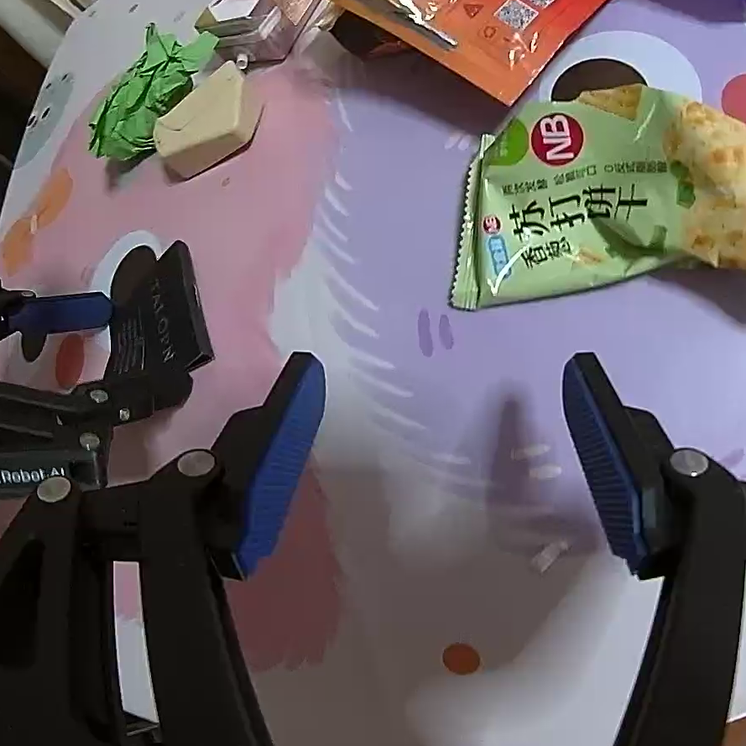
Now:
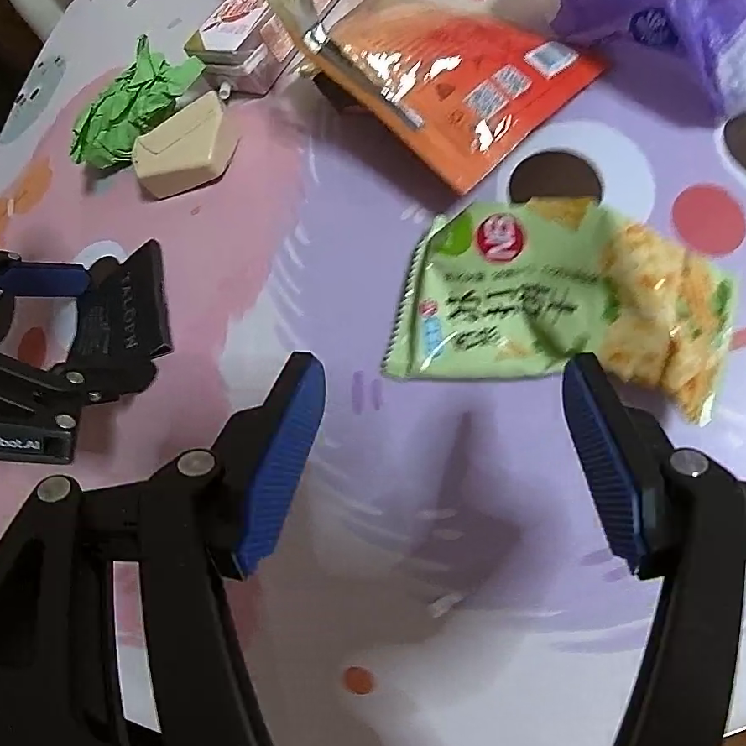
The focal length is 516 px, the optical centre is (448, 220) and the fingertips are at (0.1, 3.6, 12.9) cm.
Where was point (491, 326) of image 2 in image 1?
[559, 238]
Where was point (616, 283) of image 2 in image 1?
[686, 164]
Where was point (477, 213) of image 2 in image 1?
[527, 117]
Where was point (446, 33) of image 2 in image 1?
out of view
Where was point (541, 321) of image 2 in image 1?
[612, 223]
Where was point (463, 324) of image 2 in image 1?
[530, 238]
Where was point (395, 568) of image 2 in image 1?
[488, 521]
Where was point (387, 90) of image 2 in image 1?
[414, 15]
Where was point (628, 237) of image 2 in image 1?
[689, 116]
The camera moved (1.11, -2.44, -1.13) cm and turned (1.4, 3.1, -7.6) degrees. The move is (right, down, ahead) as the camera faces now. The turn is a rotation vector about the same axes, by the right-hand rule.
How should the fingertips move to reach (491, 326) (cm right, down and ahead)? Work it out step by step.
Match in image 1: (559, 238)
Lens distortion: small
Without the rotation = (559, 238) rotated by (-1.4, -3.1, 7.6) degrees = (526, 263)
Parallax in y = 263 - 326 = -63 px
Pixels from centre = 263 - 220 = 43 px
Depth = (focal length · move down - pixels from centre · move ahead) / parallax = (516 · (-2.44) - 43 · (-1.13)) / (-63) = (-1259.04 - (-48.59)) / (-63) = -1210.45 / (-63) = 19.2 cm
Right of the camera = (x - centre x) · depth / focal length = (491 - 448) · 19.2 / 516 = 1.6 cm
Down from the camera = (y - centre y) · depth / focal length = (326 - 220) · 19.2 / 516 = 3.9 cm
Offset = (right, down, depth) - fingertips = (1.6, 3.9, 19.2) - (0.1, 3.6, 12.9) = (1.5, 0.3, 6.3) cm
Would closing now pinch that exact spot? no
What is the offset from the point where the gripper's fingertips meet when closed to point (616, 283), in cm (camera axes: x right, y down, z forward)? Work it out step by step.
Match in image 1: (686, 164)
Lens distortion: significant, but it mostly cancels in the depth
Without the rotation = (686, 164) rotated by (-1.4, -3.1, 7.6) degrees = (657, 207)
Parallax in y = 207 - 283 = -76 px
Pixels from centre = 207 - 220 = -13 px
Depth = (focal length · move down - pixels from centre · move ahead) / parallax = (516 · (-2.44) - (-13) · (-1.13)) / (-76) = (-1259.04 - 14.69) / (-76) = -1273.73 / (-76) = 16.8 cm
Right of the camera ≈ 5.7 cm
Down from the camera ≈ 2.1 cm
Offset = (right, down, depth) - fingertips = (5.7, 2.1, 16.8) - (0.1, 3.6, 12.9) = (5.6, -1.5, 3.9) cm
Would closing now pinch that exact spot? no
